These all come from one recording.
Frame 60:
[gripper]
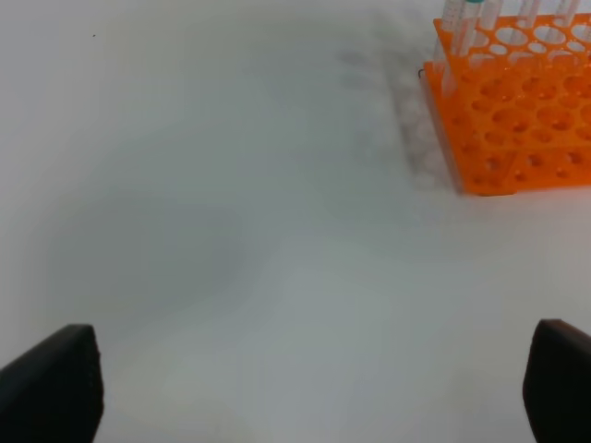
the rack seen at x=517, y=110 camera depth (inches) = 15.2
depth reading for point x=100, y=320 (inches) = 13.8
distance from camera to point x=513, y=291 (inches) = 14.4
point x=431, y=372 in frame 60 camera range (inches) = 13.1
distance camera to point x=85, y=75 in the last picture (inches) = 19.7
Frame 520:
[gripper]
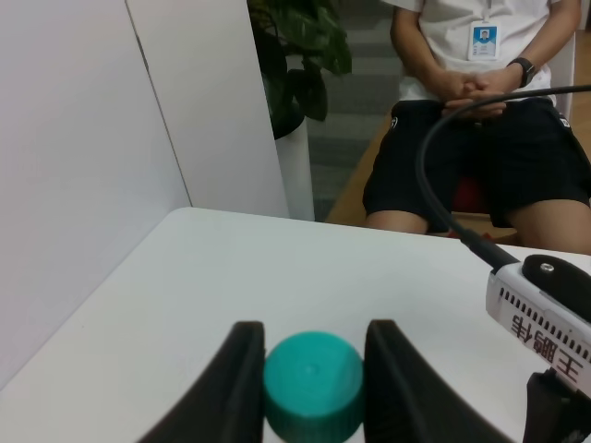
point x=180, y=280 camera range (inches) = 27.4
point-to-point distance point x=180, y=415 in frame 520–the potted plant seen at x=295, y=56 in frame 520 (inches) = 56.5
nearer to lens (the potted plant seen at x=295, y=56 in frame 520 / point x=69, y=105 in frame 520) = point x=69, y=105 in frame 520
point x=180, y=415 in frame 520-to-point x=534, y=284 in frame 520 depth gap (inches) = 8.2
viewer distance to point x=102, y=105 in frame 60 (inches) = 18.7
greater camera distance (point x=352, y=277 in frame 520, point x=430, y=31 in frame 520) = point x=430, y=31 in frame 520
